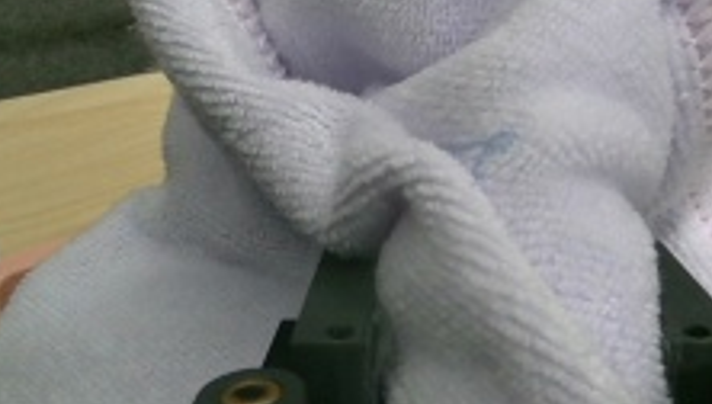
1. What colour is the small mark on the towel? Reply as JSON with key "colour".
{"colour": "blue"}
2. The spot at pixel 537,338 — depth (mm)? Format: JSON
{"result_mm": 71}
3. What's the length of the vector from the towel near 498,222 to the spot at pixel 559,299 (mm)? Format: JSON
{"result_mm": 11}
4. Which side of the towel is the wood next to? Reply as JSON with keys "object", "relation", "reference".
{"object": "wood", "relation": "next to, on the left", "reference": "towel"}
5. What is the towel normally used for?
It is used for drying or wiping things.
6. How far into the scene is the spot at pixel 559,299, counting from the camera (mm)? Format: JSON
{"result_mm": 76}
